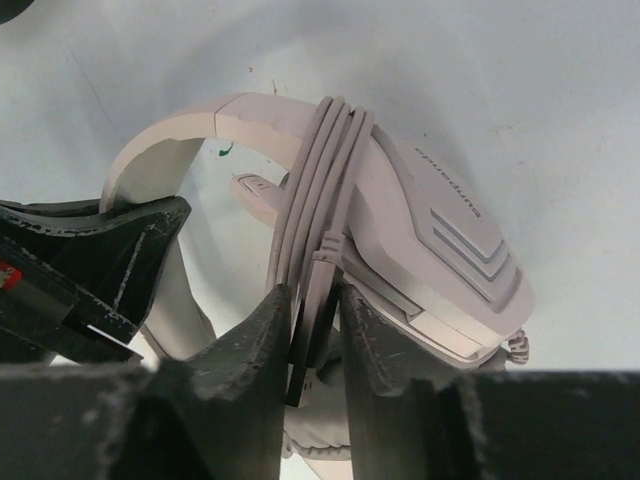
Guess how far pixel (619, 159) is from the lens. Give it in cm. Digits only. 21.2
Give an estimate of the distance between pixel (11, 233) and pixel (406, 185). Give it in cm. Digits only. 14.6
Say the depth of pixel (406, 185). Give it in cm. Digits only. 15.6
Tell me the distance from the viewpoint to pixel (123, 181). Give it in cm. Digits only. 20.4
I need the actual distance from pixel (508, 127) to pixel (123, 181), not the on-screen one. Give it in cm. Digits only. 19.6
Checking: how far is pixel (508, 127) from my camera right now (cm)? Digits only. 22.4
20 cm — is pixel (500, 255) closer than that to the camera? Yes.
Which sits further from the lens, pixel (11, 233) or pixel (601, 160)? pixel (601, 160)
